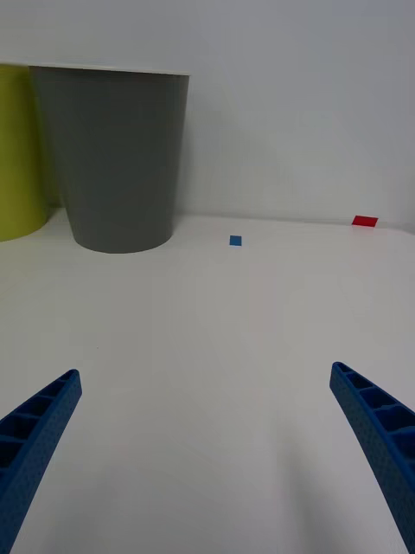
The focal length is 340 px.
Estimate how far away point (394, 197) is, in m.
0.606
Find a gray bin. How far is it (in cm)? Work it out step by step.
Position in the image: (116, 157)
Endpoints: (97, 250), (109, 71)
Size in the image = sqrt((109 - 97)^2 + (250 - 71)^2) = 179 px
True size: about 22.5 cm
Distance = focal length * true size / size in the image = 340 * 22.5 / 179 = 42.7 cm
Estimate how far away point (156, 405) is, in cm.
26.5
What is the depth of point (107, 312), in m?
0.363
